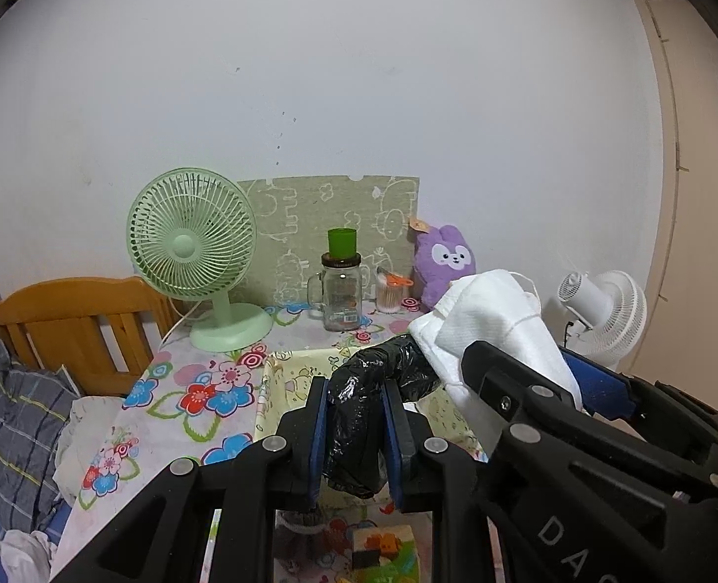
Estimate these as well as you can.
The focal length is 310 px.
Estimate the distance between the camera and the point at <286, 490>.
5.9 centimeters
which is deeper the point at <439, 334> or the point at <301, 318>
the point at <301, 318>
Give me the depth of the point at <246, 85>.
49.4 centimeters
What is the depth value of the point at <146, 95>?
44.4 centimeters
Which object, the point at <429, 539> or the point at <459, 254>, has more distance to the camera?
the point at <459, 254>
